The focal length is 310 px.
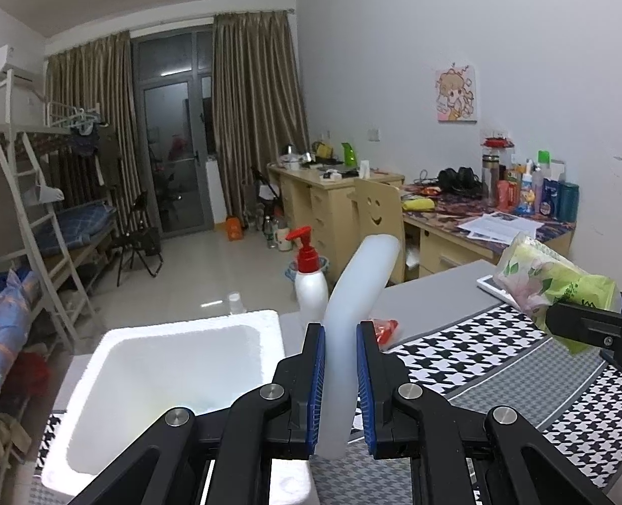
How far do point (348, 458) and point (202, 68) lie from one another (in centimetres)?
393.8

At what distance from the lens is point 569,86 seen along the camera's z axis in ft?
2.28

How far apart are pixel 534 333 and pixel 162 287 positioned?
8.117ft

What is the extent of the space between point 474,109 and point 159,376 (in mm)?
1517

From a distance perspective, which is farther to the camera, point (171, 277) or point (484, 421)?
point (171, 277)

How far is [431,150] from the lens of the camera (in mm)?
1570

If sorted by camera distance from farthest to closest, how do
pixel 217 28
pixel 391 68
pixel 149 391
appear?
pixel 217 28 → pixel 391 68 → pixel 149 391

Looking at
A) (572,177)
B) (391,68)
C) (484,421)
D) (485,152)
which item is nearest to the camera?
(484,421)

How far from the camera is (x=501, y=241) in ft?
2.42

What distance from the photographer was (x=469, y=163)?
1.33 meters

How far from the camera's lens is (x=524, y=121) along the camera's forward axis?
95.1cm

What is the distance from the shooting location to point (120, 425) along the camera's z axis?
0.19 meters

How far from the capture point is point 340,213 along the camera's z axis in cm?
176.2

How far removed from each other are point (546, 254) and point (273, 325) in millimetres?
192

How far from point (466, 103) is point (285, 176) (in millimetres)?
1712

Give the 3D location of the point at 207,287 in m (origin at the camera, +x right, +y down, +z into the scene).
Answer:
(-0.782, 0.264, 2.245)

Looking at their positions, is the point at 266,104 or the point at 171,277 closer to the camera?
the point at 171,277

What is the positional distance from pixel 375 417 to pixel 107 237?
11.604ft

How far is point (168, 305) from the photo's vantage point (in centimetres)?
203.2

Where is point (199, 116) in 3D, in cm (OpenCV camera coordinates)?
(-135.6, -159.7, 326.9)

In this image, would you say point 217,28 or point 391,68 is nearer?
point 391,68

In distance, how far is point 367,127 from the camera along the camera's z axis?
85.76 inches

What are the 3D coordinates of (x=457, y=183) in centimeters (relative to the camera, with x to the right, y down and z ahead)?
(62.9, -30.1, 121.7)
